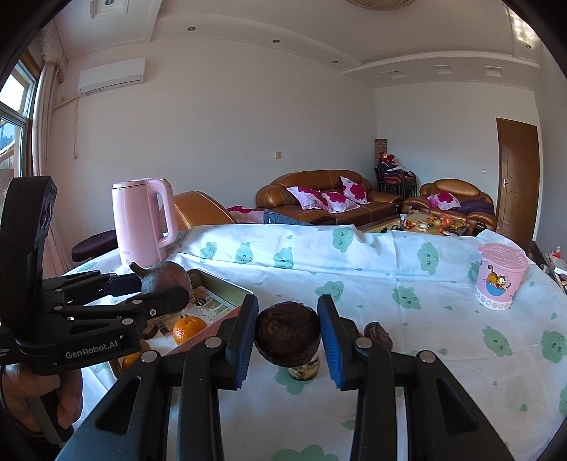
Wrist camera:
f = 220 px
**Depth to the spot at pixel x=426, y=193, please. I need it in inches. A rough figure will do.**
About 119 inches

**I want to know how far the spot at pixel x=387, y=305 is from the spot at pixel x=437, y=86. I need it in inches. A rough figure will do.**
About 181 inches

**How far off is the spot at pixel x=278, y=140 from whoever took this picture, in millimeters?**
About 2680 millimeters

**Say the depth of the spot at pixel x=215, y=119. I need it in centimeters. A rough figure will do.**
About 213 centimeters

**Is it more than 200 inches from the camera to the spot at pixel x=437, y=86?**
No

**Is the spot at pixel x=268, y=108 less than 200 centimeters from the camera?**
No

